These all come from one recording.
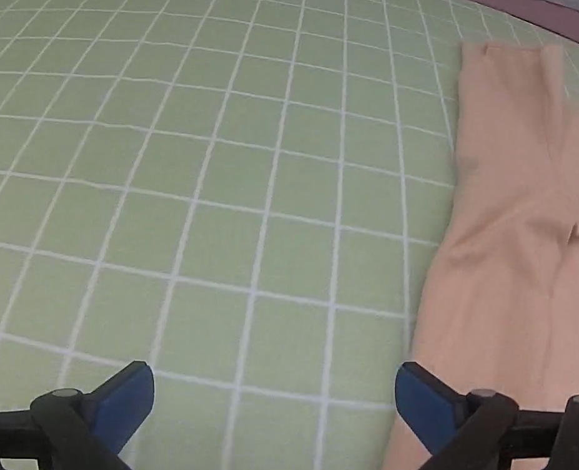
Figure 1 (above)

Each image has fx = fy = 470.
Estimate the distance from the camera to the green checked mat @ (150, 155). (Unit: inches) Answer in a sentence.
The green checked mat @ (150, 155) has a depth from the camera of 10.0 inches.
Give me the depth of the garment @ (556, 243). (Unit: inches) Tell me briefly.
The depth of the garment @ (556, 243) is 9.4 inches.
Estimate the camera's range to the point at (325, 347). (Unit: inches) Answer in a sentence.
Along the camera's viewing axis, the point at (325, 347) is 8.1 inches out.
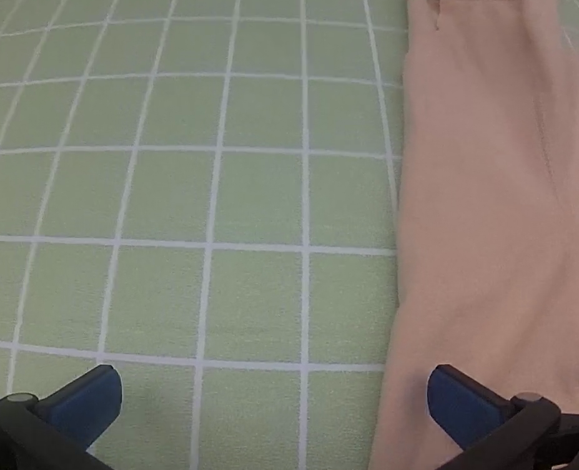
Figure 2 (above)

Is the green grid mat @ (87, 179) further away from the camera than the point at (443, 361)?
yes
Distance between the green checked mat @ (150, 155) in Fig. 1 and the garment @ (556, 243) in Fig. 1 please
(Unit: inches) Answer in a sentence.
The distance from the green checked mat @ (150, 155) in Fig. 1 to the garment @ (556, 243) in Fig. 1 is 9.4 inches.
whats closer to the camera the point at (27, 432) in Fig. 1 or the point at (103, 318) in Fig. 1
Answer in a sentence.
Looking at the point at (27, 432) in Fig. 1 and the point at (103, 318) in Fig. 1, what sits nearer the lens is the point at (27, 432) in Fig. 1.
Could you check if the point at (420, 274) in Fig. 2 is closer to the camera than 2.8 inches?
no
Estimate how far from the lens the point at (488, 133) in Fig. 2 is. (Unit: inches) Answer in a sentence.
The point at (488, 133) in Fig. 2 has a depth from the camera of 7.9 inches.
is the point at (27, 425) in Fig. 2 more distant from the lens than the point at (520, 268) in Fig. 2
no
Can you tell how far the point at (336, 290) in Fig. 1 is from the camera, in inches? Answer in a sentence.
Looking through the camera, the point at (336, 290) in Fig. 1 is about 8.8 inches away.
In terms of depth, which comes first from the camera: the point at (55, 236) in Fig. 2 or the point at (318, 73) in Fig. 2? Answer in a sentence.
Between the point at (55, 236) in Fig. 2 and the point at (318, 73) in Fig. 2, the one more in the foreground is the point at (55, 236) in Fig. 2.
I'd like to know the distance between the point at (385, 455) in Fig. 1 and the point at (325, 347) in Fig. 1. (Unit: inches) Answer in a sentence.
The point at (385, 455) in Fig. 1 and the point at (325, 347) in Fig. 1 sit about 2.2 inches from each other.
